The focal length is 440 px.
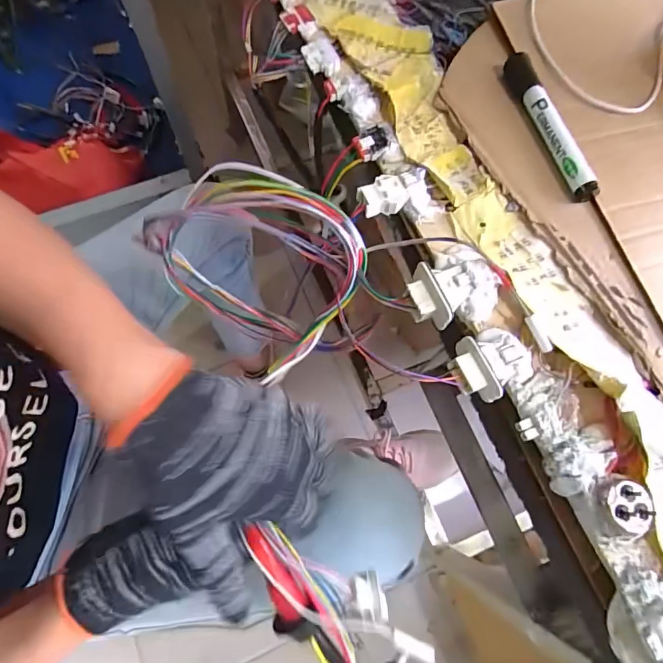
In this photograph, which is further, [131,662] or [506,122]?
[131,662]

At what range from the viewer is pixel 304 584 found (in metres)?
0.254

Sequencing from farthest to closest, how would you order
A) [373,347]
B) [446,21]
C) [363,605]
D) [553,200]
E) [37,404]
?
[373,347], [446,21], [553,200], [37,404], [363,605]

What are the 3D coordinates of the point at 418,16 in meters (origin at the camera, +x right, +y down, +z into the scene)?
(0.075, -0.273, 0.384)

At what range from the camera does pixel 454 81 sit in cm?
36.1

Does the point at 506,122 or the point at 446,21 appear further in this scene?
the point at 446,21

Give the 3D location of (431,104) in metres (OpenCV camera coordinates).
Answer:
(0.079, -0.180, 0.351)

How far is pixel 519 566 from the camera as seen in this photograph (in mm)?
419

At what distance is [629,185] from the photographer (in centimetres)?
32.4

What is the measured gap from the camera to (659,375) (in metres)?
0.282

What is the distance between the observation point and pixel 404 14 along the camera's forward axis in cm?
38.4

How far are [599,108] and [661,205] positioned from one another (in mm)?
92

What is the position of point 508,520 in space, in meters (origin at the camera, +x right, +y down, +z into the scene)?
(0.173, 0.185, 0.432)

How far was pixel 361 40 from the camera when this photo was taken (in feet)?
1.228

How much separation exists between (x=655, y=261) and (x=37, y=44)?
161.4 cm

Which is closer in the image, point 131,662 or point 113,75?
point 131,662

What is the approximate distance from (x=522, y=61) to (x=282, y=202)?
0.786 ft

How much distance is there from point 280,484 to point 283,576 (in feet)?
0.194

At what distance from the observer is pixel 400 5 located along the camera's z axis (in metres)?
0.389

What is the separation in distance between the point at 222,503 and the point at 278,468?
0.033 metres

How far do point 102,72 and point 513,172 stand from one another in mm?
1280

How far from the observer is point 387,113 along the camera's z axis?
1.139 ft

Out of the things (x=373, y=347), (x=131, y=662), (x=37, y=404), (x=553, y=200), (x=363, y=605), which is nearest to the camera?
(x=363, y=605)
